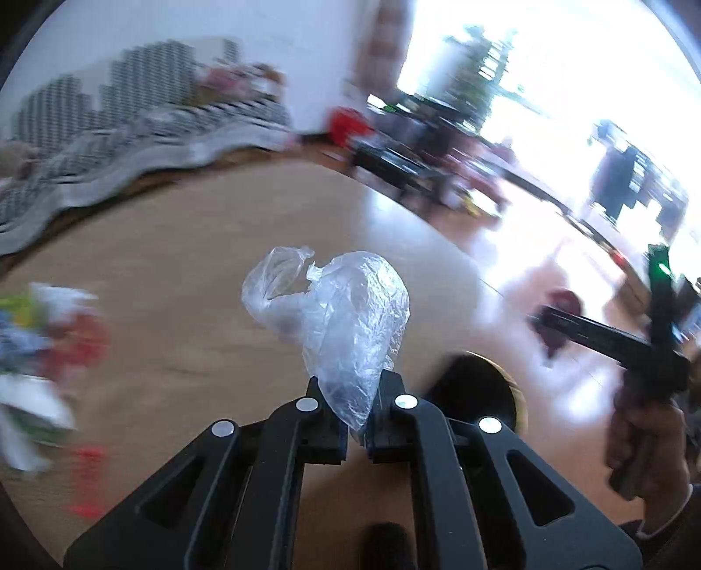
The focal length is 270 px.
Seen from the camera, the point at (352, 243) lies at a depth of 14.3 inches.
Measured from the camera, the point at (419, 182) is 50.3 inches away.
Measured in 3D, the distance from the desk at (175, 281) to the point at (223, 494) is 11.1 inches.
Looking through the camera, the desk at (175, 281) is about 10.3 inches away.
The distance separating the point at (440, 157) and the point at (419, 182) is roughly 17.7 inches.
Between the point at (440, 157) and the point at (199, 149), the nearer to the camera turns out to be the point at (199, 149).
Depth comparison of the point at (166, 426) and the point at (223, 494): the farther is the point at (166, 426).
The point at (423, 321) appears at a camera distance of 11.2 inches.
